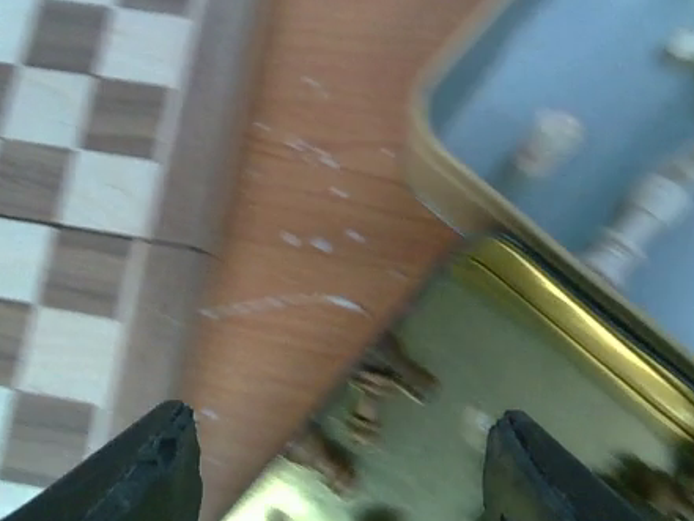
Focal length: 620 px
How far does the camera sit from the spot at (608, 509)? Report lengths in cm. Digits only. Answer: 6.5
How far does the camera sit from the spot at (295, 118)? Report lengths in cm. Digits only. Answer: 25.3
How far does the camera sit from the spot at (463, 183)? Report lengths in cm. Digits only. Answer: 19.7
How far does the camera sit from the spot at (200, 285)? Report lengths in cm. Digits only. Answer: 22.3
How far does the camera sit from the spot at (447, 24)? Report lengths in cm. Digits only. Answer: 25.9
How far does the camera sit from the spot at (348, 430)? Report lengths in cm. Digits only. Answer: 23.0
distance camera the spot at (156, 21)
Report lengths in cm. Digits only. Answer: 23.3
